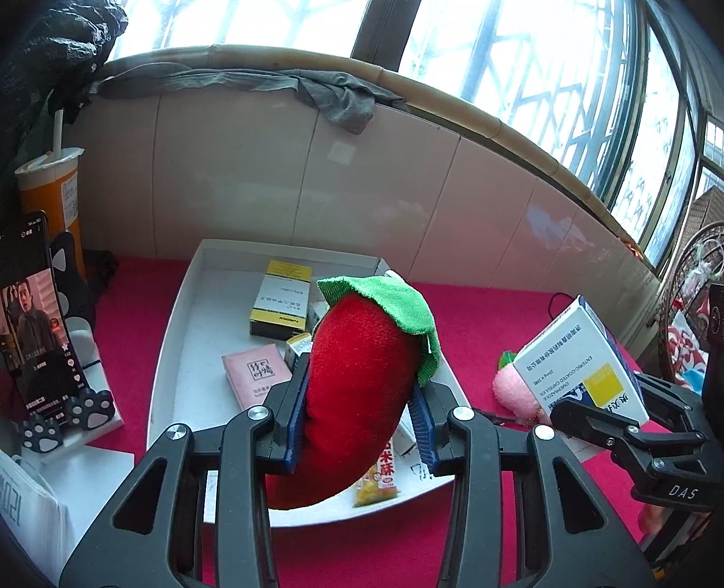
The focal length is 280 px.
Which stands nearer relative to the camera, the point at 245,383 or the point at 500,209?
the point at 245,383

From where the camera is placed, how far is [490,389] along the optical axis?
30.3 cm

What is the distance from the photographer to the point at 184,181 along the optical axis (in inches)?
10.62

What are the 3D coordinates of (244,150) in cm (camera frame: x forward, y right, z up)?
(27.4, -13.2, 16.9)

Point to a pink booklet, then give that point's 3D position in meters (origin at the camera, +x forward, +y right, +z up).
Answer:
[256,376], at (0.200, -0.079, -0.062)

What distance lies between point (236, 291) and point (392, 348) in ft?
0.892

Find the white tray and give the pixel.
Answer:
(181,326)

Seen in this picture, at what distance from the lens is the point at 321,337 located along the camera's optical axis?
99 millimetres

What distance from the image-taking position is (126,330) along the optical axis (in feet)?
0.693

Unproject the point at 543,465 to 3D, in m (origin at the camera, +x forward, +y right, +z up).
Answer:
(0.052, 0.050, -0.045)

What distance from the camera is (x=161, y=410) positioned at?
5.95 inches

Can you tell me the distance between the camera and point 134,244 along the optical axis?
11.36 inches

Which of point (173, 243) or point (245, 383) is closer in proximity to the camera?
point (245, 383)

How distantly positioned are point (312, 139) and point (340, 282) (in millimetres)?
264

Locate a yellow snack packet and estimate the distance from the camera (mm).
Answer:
(378, 475), 167 mm

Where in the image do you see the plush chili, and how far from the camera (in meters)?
(358, 389), 0.087 meters

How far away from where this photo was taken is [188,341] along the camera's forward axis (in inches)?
9.19

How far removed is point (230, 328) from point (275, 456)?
0.227 metres

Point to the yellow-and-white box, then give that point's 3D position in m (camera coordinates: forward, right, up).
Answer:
[281,301], at (0.286, -0.081, -0.006)

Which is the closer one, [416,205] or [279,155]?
[279,155]

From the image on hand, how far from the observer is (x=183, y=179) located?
26.9cm

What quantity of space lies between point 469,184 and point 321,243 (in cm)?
24.1
